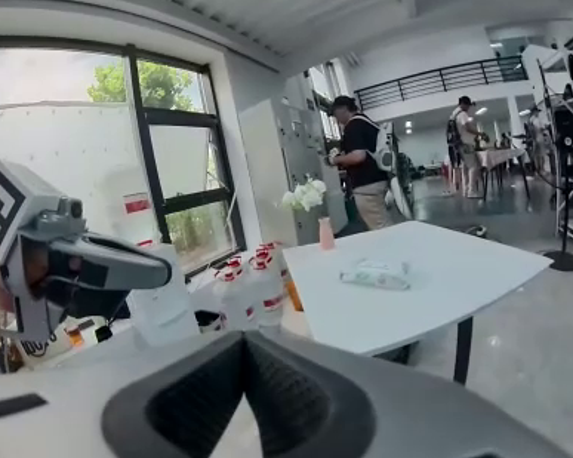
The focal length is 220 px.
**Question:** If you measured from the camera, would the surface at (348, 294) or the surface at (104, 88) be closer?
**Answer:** The surface at (348, 294)

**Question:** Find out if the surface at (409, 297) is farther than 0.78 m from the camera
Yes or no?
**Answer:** No

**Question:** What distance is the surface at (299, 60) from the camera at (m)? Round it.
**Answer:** 2.8 m

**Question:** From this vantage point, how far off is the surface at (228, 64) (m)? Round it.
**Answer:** 2.1 m

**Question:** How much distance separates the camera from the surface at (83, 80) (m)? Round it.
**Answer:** 1.1 m

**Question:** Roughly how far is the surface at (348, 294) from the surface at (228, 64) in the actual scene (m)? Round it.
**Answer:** 2.6 m

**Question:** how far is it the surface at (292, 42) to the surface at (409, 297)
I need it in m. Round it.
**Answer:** 3.4 m

